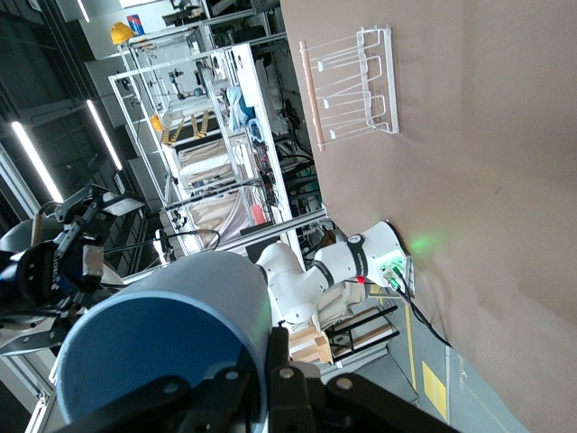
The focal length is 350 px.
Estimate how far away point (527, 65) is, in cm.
47.4
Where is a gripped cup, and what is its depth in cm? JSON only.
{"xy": [163, 338], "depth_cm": 18.4}
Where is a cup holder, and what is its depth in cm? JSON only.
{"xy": [352, 86], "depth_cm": 101.5}
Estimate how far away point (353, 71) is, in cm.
97.3
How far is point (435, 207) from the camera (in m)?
0.812
